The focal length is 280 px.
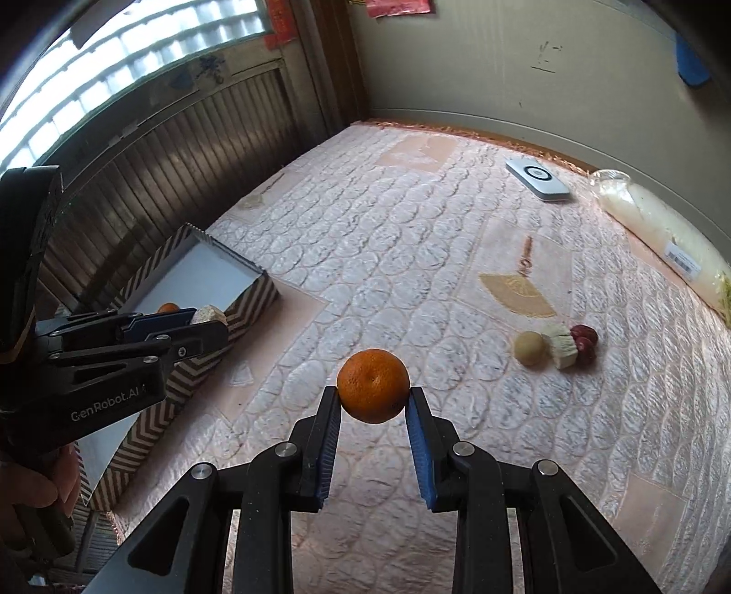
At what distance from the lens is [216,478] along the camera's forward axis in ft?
0.21

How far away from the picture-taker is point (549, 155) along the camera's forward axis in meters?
0.36

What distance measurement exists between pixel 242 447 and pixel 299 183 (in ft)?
1.21

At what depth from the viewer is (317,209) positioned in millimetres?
334

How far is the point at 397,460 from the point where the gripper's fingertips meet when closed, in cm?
6.8

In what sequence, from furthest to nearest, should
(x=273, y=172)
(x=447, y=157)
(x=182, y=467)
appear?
(x=273, y=172) > (x=447, y=157) > (x=182, y=467)

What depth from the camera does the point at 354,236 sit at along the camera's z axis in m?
0.29

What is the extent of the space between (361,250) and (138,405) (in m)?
0.24

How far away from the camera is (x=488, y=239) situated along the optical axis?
0.855 feet

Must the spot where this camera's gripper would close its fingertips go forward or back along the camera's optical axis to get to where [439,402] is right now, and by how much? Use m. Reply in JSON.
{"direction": "forward", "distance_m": 0.056}

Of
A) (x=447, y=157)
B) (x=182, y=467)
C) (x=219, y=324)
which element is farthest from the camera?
(x=447, y=157)

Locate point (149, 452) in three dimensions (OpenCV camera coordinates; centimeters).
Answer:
(-21.2, 12.4, 19.1)

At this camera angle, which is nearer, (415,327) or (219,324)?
(219,324)

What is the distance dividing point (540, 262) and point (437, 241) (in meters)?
0.11

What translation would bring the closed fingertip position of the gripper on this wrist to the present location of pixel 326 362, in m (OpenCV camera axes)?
(-0.033, -0.007, 0.087)

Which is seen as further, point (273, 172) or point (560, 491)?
point (273, 172)

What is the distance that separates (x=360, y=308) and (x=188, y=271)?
255 mm

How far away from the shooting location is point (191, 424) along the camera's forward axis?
0.20 meters

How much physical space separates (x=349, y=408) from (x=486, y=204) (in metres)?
0.29

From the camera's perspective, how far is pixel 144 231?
0.36 meters

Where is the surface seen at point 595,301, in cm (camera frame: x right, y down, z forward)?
(21.5, -2.1, 20.1)

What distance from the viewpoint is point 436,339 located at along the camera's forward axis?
21.2 centimetres

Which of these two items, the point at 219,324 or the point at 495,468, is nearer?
the point at 495,468

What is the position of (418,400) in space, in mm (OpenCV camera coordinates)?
(20, 30, 107)

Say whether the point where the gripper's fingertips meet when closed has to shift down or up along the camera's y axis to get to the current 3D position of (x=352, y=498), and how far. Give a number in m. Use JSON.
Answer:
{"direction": "down", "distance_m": 0.077}

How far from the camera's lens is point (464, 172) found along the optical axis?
0.34 m

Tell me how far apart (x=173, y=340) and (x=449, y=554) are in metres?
0.20
